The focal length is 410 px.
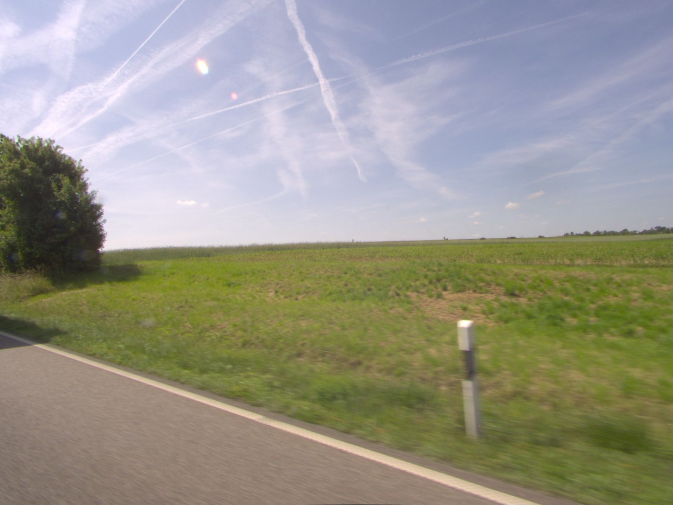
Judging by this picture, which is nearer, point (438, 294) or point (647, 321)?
point (647, 321)

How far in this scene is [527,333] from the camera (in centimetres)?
853

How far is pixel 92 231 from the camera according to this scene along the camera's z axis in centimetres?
2012

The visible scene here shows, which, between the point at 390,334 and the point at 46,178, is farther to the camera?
the point at 46,178

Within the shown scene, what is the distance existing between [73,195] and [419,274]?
16265mm

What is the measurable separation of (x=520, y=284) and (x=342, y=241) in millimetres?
40437

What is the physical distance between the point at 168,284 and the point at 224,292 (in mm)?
3642

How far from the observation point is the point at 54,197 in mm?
21111

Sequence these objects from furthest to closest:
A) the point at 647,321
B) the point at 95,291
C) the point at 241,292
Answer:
the point at 95,291 > the point at 241,292 > the point at 647,321

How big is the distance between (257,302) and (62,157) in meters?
15.2

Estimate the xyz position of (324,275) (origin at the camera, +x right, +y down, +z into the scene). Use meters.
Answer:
(-0.46, 0.94, 17.30)

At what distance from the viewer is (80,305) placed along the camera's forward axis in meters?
13.6

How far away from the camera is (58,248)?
20036 mm

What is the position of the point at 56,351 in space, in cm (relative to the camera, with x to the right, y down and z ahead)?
(-497, 169, 755)

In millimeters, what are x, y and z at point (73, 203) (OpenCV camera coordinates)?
(-12372, -2218, 20159)

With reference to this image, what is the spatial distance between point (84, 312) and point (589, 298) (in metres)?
15.7

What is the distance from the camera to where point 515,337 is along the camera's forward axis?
25.0ft

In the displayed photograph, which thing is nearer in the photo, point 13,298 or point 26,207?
point 13,298

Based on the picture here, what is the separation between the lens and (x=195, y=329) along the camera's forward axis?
938 cm

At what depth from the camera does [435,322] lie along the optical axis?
32.5ft

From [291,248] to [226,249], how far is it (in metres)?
7.37

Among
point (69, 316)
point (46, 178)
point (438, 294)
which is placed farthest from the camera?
point (46, 178)

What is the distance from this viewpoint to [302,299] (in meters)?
14.3
